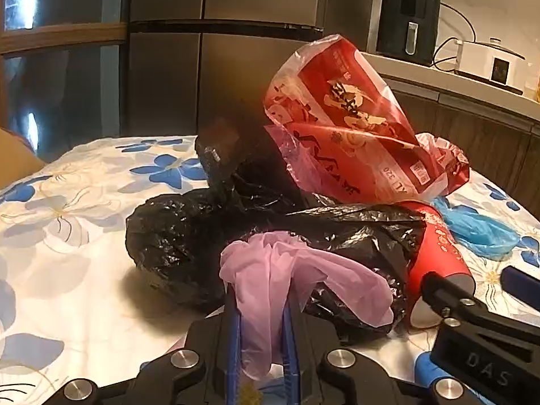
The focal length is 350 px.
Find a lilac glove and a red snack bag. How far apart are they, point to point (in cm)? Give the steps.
Lilac glove: pixel (262, 264), depth ≈ 11.6 cm
Red snack bag: pixel (347, 141), depth ≈ 24.8 cm
Gap across the image ≈ 9.2 cm
Depth gap = 24.8 - 11.6 = 13.2 cm
Distance = sqrt(gap across the image^2 + depth gap^2) = sqrt(9.2^2 + 13.2^2) = 16.1 cm
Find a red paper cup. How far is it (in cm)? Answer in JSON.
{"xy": [438, 254], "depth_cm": 20.2}
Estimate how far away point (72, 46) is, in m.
0.986
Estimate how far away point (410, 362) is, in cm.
18.3
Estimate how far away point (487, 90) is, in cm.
76.6
